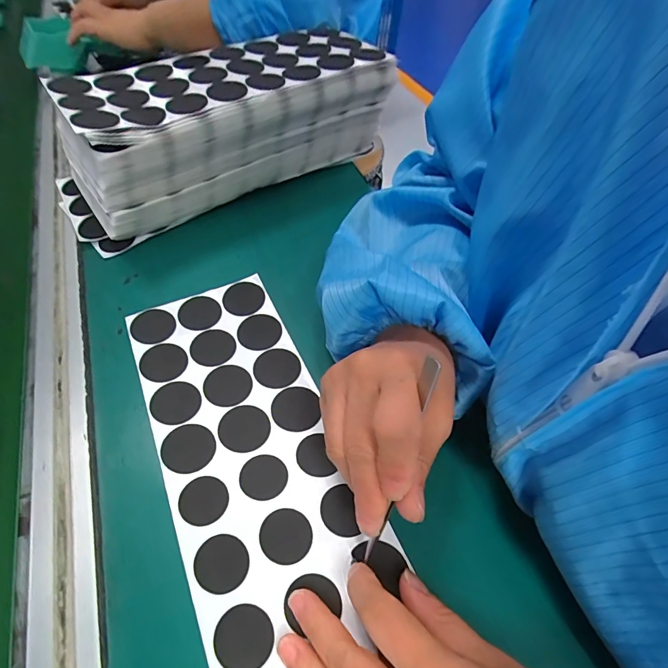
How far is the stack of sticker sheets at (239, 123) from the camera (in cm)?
40.8
